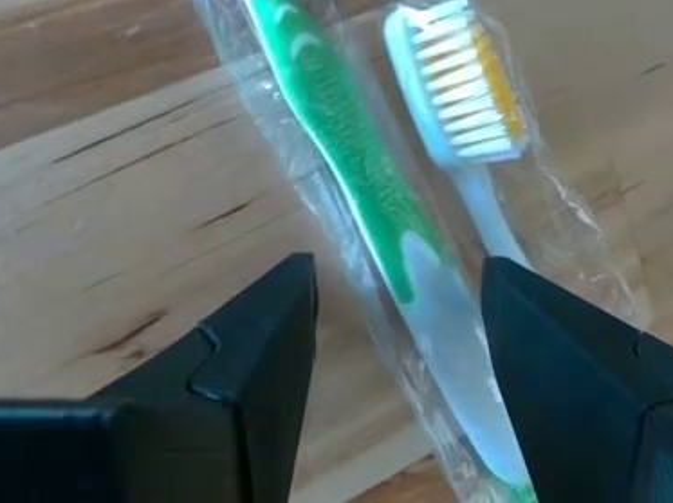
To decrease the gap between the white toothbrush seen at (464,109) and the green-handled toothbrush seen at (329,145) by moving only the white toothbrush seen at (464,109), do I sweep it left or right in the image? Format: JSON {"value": "left"}
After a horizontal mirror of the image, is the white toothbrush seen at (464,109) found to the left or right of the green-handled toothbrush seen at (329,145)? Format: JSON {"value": "left"}
